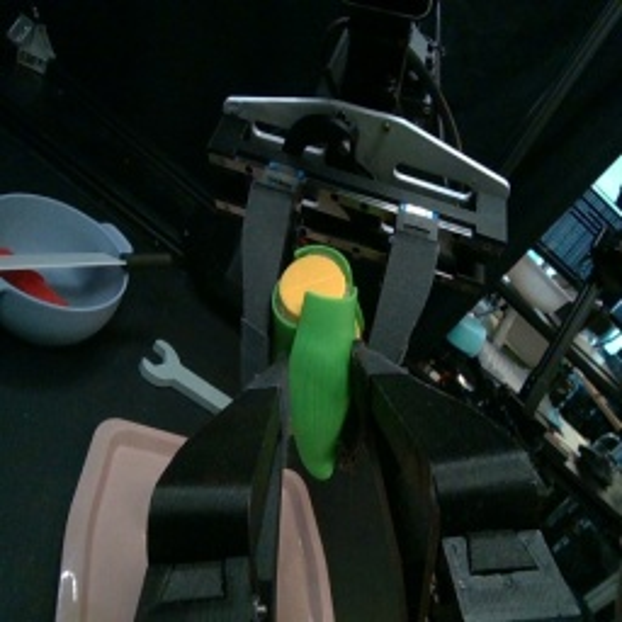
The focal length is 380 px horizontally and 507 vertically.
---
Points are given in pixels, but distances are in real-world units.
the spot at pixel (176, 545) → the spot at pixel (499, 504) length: 2.4 inches
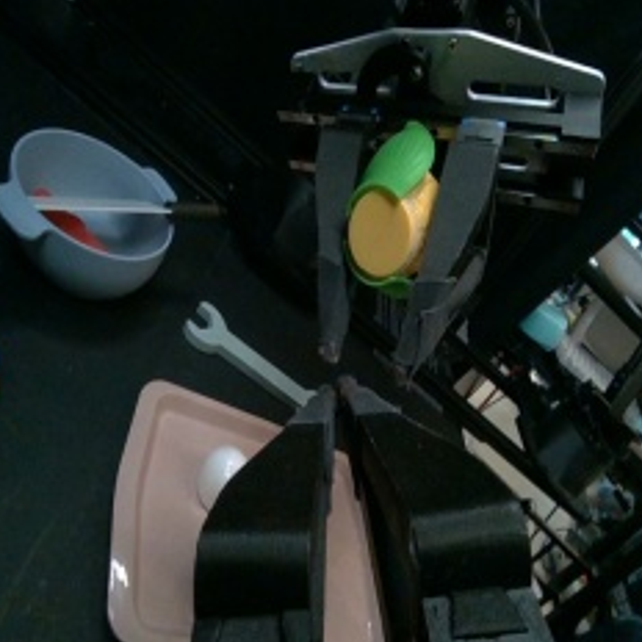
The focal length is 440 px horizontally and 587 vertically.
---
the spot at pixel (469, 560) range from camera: 2.7 inches
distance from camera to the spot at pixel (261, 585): 2.7 inches
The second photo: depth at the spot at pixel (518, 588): 2.7 inches
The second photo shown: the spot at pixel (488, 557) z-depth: 2.7 inches
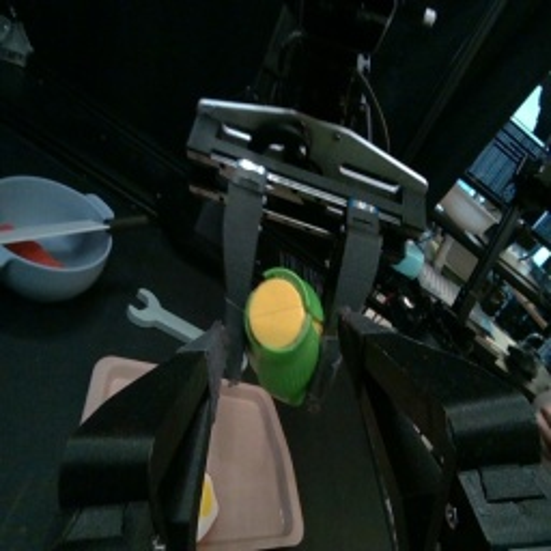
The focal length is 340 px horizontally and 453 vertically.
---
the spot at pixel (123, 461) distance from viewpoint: 2.7 inches
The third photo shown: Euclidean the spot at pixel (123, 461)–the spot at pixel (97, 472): 0.2 inches
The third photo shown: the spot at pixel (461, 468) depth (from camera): 2.8 inches
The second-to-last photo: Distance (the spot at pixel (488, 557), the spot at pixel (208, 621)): 1.8 inches
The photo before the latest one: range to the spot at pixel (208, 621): 2.7 inches
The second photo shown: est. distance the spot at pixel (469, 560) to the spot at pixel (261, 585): 1.3 inches
